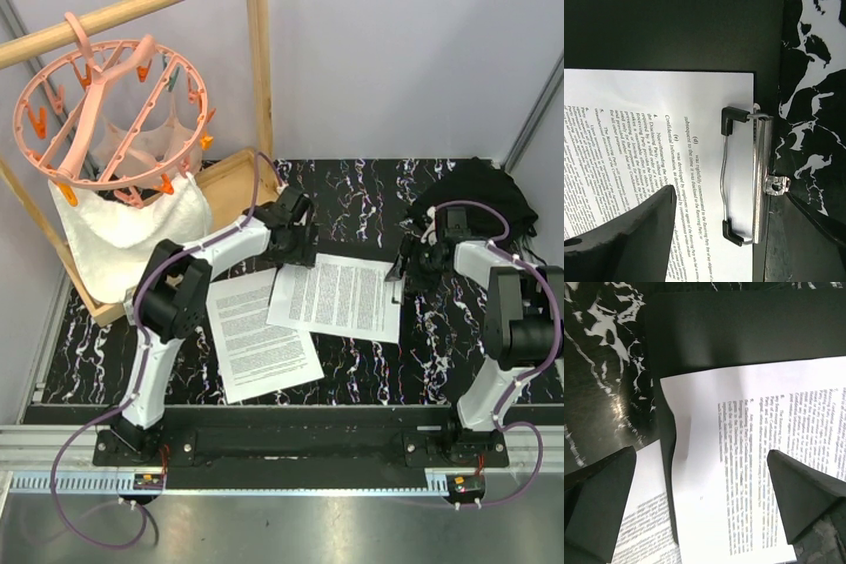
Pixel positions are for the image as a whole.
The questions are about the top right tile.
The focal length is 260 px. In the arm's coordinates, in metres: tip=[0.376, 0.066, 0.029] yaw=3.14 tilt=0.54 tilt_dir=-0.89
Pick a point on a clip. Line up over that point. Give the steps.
Clip: pixel (761, 175)
Where the gripper would land: (738, 180)
Offset right in the picture ≈ 0.015 m
Offset up in the picture ≈ 0.007 m
Picture right, in the arm's axes = (cos(yaw), sin(yaw)) = (cos(3.14), sin(3.14)) = (-1.000, 0.002)
Picture up, in the arm's axes = (-sin(yaw), cos(yaw)) = (-0.002, -1.000)
Move = offset right × picture right + offset up × picture up = 0.015 × (-1.000, 0.002) + 0.007 × (-0.002, -1.000) = (-0.015, -0.007) m
Goal = tip + move = (0.376, 0.066) + (-0.015, -0.007) = (0.361, 0.059) m
Distance to move = √((-0.015)² + (-0.007)²) = 0.017 m
Already lined up (within 0.02 m)? 0.017 < 0.02, so yes
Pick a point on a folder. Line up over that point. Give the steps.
Folder: pixel (646, 33)
Where the gripper would land: (738, 180)
Offset right in the picture ≈ -0.051 m
Offset up in the picture ≈ 0.085 m
Picture right, in the arm's axes = (cos(yaw), sin(yaw)) = (cos(3.14), sin(3.14)) = (-1.000, 0.002)
Picture up, in the arm's axes = (-sin(yaw), cos(yaw)) = (-0.002, -1.000)
Move = offset right × picture right + offset up × picture up = -0.051 × (-1.000, 0.002) + 0.085 × (-0.002, -1.000) = (0.051, -0.085) m
Goal = tip + move = (0.376, 0.066) + (0.051, -0.085) = (0.427, -0.019) m
Distance to move = √(0.051² + (-0.085)²) = 0.099 m
Already lined up (within 0.02 m)? 0.099 ≥ 0.02, so no
